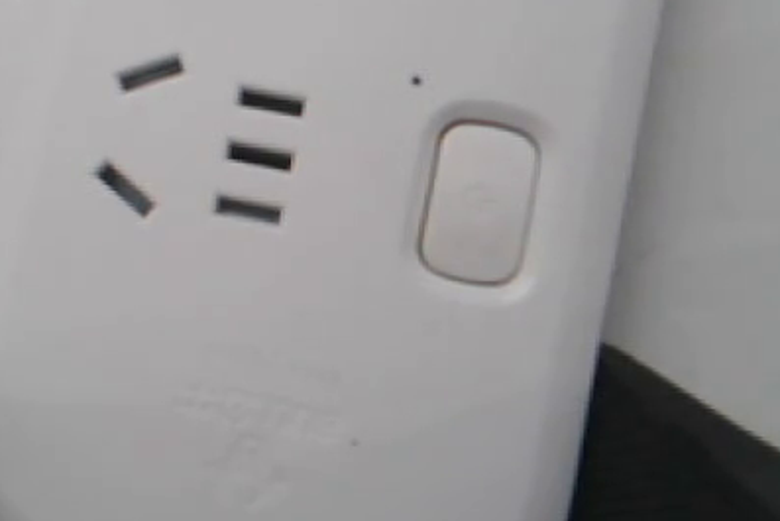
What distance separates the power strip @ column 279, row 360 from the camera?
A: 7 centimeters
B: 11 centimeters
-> B
